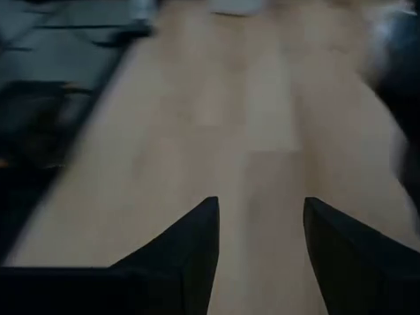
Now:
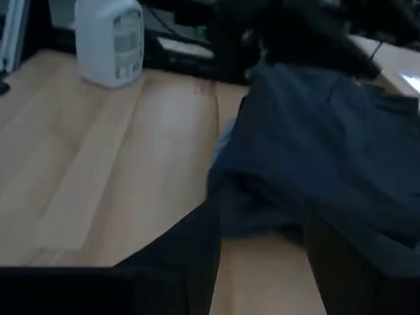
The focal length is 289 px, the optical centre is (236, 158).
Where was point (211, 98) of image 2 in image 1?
[350, 10]
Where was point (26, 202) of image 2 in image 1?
[224, 114]
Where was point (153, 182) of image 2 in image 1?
[338, 86]
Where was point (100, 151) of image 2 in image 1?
[267, 67]
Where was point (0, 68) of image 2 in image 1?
[143, 16]
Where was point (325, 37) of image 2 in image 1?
out of view
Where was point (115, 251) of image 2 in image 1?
[335, 149]
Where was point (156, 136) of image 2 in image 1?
[315, 47]
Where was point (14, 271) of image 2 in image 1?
on the gripper
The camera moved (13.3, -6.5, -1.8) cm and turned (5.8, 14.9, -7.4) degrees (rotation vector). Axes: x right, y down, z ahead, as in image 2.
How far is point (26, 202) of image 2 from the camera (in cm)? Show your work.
In image 1: (224, 114)
Lens distortion: small
Corrected for the turn = (224, 114) rotated by (-5.8, -14.9, 7.4) degrees = (151, 136)
Parallax in x = 151 - 26 = 125 px
Pixels from centre = 151 - 236 = -85 px
Depth = (focal length · move right - pixels from centre · move ahead) / parallax = (289 · 13.3 - (-85) · (-1.8)) / 125 = (3843.7 - 153) / 125 = 3690.7 / 125 = 29.5 cm
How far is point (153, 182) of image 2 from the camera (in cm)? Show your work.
In image 1: (338, 86)
Lens distortion: small
Corrected for the turn = (338, 86) rotated by (-5.8, -14.9, 7.4) degrees = (264, 128)
Parallax in x = 264 - 153 = 111 px
Pixels from centre = 264 - 236 = 28 px
Depth = (focal length · move right - pixels from centre · move ahead) / parallax = (289 · 13.3 - 28 · (-1.8)) / 111 = (3843.7 - (-50.4)) / 111 = 3894.1 / 111 = 35.1 cm
